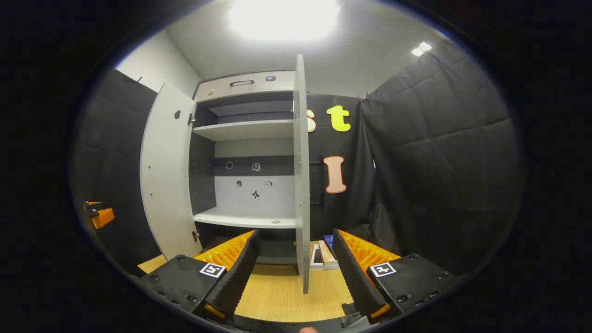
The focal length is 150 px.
the point at (394, 185) distance from viewpoint (millimeters): 849
the point at (259, 182) depth (from camera) (millimeters): 801
the point at (328, 204) camera range (millimeters): 1078
depth to the point at (223, 77) (millimeters): 552
